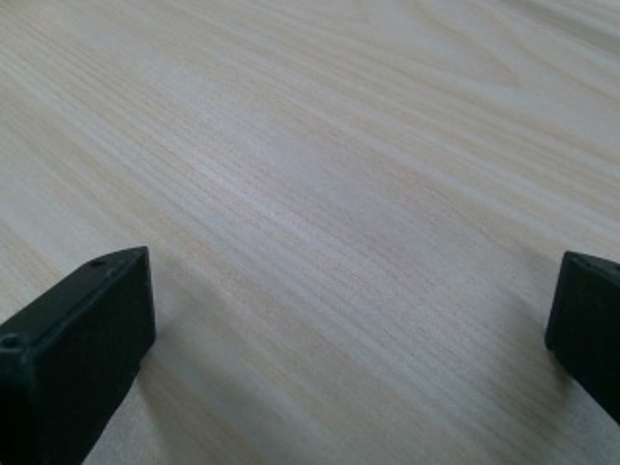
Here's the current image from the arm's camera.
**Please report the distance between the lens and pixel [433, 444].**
Around 89 millimeters

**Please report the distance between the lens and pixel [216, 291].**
Around 104 millimeters

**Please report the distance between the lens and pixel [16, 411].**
Around 53 millimeters

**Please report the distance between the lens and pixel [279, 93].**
Around 133 millimeters

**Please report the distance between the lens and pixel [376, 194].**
Around 117 millimeters

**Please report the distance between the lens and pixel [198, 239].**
Around 110 millimeters

